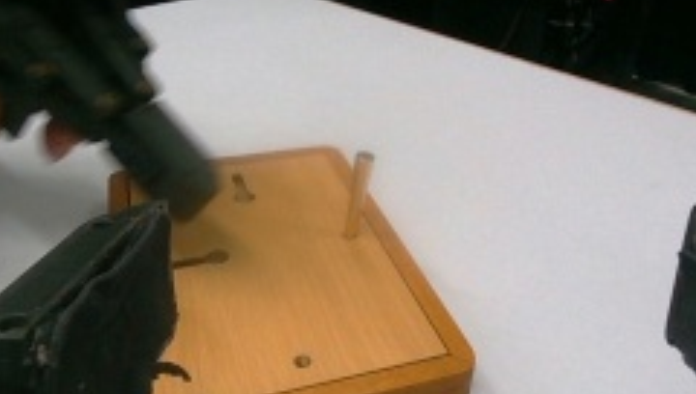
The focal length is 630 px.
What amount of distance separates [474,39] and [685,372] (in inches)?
61.47

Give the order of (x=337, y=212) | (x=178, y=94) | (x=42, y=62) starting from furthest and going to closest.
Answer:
1. (x=178, y=94)
2. (x=337, y=212)
3. (x=42, y=62)

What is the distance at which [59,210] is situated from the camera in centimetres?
32.8

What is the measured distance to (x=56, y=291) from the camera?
2.63 inches

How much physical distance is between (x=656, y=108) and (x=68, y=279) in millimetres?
485

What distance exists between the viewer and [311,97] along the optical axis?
468 mm

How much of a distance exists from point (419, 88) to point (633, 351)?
286 millimetres

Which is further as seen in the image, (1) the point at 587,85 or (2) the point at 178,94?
(1) the point at 587,85

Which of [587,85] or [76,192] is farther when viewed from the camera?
[587,85]

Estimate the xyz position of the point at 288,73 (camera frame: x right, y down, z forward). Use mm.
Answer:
(-47, -98, 505)

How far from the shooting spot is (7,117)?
0.746 feet

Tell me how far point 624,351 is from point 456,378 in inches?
3.28

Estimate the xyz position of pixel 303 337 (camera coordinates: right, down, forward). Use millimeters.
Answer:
(-16, 50, 225)

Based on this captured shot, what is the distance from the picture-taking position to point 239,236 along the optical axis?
0.909 feet

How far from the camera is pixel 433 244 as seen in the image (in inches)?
12.29

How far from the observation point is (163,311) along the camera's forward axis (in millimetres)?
87

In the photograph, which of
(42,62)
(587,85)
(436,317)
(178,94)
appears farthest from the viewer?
(587,85)

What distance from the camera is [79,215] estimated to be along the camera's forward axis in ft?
1.07

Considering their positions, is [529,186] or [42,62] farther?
[529,186]

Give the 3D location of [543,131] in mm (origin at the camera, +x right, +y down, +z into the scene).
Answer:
(133, -44, 428)

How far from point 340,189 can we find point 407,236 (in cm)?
4.1

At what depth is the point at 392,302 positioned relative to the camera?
0.793 ft

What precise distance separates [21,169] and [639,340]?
0.33 metres
